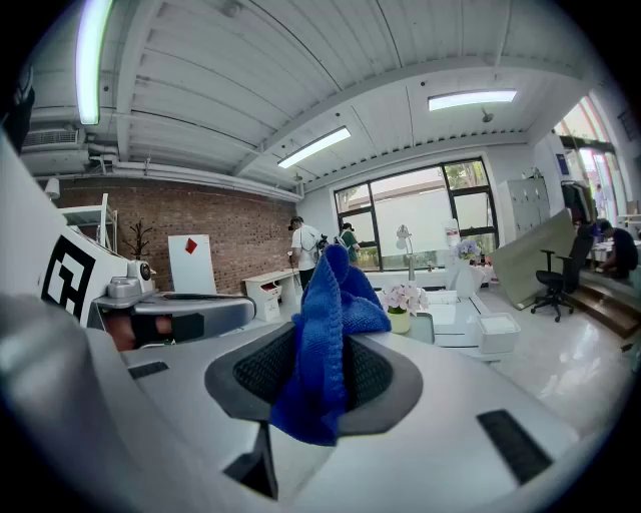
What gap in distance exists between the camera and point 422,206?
9.263 feet

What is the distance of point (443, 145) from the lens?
205.6 centimetres

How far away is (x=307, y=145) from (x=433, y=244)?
9.954 feet

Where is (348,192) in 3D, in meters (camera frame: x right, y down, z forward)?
(0.729, -1.491, 3.705)

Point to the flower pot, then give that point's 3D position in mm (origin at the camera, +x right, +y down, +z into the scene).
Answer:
[401,321], at (299, 257, 488)

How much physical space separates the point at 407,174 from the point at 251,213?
11.538ft

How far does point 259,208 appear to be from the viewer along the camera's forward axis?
10.535 feet

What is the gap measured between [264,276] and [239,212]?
4.475ft

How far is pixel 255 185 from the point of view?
2701mm

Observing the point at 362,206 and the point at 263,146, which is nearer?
the point at 263,146

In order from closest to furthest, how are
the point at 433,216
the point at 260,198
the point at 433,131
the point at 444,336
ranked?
1. the point at 444,336
2. the point at 433,131
3. the point at 433,216
4. the point at 260,198

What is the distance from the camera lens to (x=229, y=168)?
2481mm

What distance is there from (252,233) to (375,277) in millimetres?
2817

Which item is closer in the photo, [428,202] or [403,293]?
[403,293]

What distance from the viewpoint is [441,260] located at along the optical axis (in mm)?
2703

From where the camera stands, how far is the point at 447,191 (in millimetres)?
2465

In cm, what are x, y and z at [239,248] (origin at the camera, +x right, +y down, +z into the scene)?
(-153.8, -4.0, 273.1)

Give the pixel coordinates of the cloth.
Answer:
(328, 335)

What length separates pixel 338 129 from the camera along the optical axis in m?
1.56
